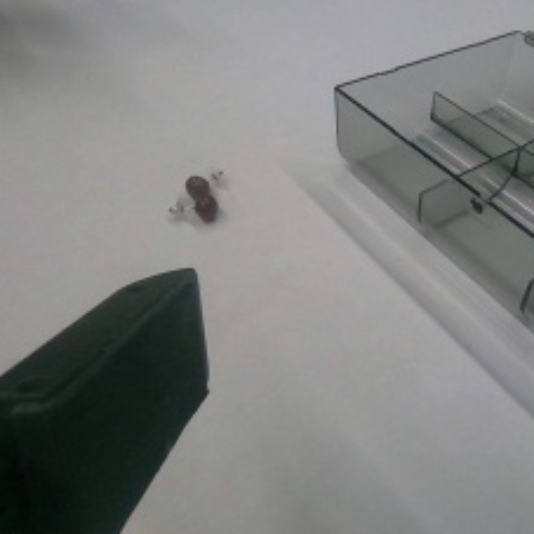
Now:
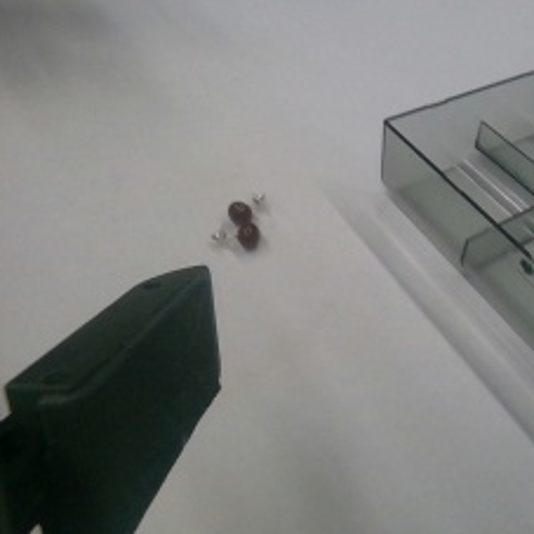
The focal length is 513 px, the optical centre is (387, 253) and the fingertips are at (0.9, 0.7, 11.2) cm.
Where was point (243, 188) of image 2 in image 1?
[202, 165]
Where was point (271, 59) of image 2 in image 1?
[232, 54]
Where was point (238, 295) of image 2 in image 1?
[196, 263]
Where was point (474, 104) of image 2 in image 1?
[425, 73]
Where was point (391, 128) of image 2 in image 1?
[342, 93]
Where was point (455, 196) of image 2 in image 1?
[407, 150]
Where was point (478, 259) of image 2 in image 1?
[438, 218]
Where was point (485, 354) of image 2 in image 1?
[447, 305]
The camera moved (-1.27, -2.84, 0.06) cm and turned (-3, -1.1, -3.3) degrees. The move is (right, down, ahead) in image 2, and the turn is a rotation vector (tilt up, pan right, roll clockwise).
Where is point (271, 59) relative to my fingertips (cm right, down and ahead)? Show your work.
Match in image 1: (232, 54)
Lens distortion: small
Corrected for the turn = (232, 54) rotated by (3, 1.1, 3.3) degrees = (252, 15)
Parallax in y = 15 − 59 = -44 px
Pixels from centre = 15 − 253 = -238 px
Depth = (focal length × move down − pixels from centre × move ahead) ÷ parallax = (513 × (-2.84) − (-238) × 0.06) ÷ (-44) = (-1456.92 − (-14.28)) ÷ (-44) = -1442.64 ÷ (-44) = 32.8 cm
Right of the camera = (x − centre x) × depth ÷ focal length = (271 − 387) × 32.8 ÷ 513 = -7.4 cm
Down from the camera = (y − centre y) × depth ÷ focal length = (59 − 253) × 32.8 ÷ 513 = -12.4 cm
From the fingertips = (right, down, depth) − fingertips = (-7.4, -12.4, 32.8) − (0.9, 0.7, 11.2) = (-8.3, -13.1, 21.6) cm
Is that point where the fingertips would close? no
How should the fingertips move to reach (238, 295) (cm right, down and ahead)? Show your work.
Match in image 1: (196, 263)
Lens distortion: small
Corrected for the turn = (196, 263) rotated by (3, 1.1, 3.3) degrees = (207, 226)
Parallax in y = 226 − 295 = -69 px
Pixels from centre = 226 − 253 = -27 px
Depth = (focal length × move down − pixels from centre × move ahead) ÷ parallax = (513 × (-2.84) − (-27) × 0.06) ÷ (-69) = (-1456.92 − (-1.62)) ÷ (-69) = -1455.3 ÷ (-69) = 21.1 cm
Right of the camera = (x − centre x) × depth ÷ focal length = (238 − 387) × 21.1 ÷ 513 = -6.1 cm
Down from the camera = (y − centre y) × depth ÷ focal length = (295 − 253) × 21.1 ÷ 513 = 1.7 cm
From the fingertips = (right, down, depth) − fingertips = (-6.1, 1.7, 21.1) − (0.9, 0.7, 11.2) = (-7.0, 1.0, 9.9) cm
Is that point where the fingertips would close? no
